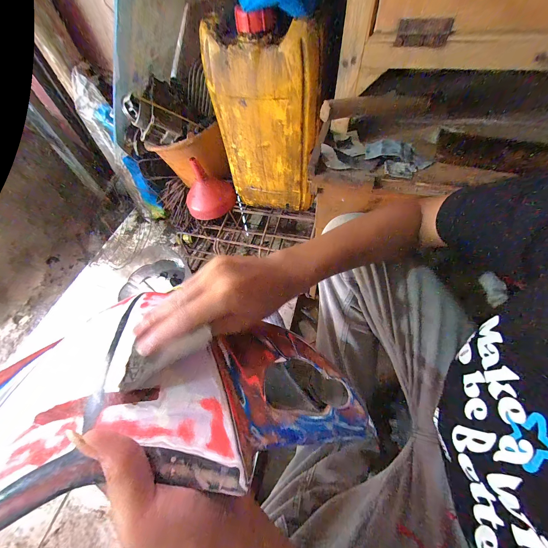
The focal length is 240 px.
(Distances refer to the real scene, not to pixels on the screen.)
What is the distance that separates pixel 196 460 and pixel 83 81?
3.243 feet

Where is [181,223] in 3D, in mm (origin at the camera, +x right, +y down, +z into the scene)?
(-355, -194, 920)

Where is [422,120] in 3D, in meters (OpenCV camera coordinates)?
(0.258, -0.268, 0.416)

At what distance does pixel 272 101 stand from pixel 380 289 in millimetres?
393

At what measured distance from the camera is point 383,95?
364 mm

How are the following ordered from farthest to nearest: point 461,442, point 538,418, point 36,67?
point 36,67 → point 461,442 → point 538,418

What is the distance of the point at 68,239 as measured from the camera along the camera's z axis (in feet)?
3.454

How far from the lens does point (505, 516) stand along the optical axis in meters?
0.201

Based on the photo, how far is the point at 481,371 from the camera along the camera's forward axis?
25.8 centimetres

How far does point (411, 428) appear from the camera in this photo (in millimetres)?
339

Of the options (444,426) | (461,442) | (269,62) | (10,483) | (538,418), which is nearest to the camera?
(10,483)

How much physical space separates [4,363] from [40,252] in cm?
43.8

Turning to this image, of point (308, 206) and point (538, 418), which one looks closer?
point (538, 418)

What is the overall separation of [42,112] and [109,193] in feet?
1.057

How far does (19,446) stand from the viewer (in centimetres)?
15.6

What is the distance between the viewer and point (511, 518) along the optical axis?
19.5 cm

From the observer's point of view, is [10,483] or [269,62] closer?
[10,483]

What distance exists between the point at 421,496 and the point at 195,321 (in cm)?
33.9

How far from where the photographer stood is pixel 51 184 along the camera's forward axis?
0.959m

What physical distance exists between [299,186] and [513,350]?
0.496 m

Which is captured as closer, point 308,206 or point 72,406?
point 72,406

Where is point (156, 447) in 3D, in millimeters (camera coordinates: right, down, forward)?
(-77, 113, 156)

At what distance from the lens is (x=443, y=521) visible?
0.840ft
